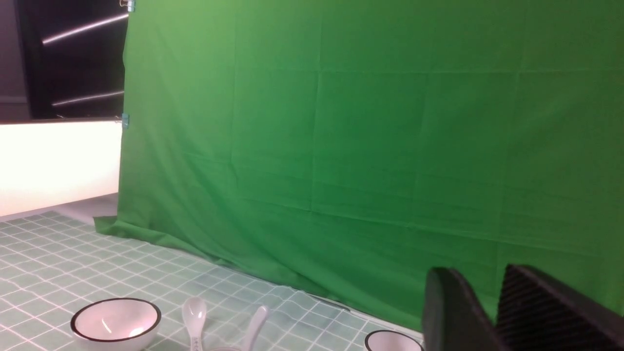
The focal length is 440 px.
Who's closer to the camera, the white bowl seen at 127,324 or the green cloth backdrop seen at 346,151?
the white bowl
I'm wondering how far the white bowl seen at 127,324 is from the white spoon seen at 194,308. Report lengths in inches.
4.3 inches
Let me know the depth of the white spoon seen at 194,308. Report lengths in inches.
28.2 inches
